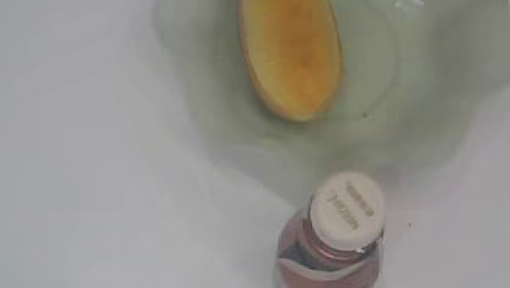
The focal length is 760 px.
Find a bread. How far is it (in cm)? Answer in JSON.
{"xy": [289, 37], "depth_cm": 44.1}
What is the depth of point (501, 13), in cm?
46.7
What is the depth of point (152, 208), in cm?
47.8
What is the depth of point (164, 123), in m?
0.490
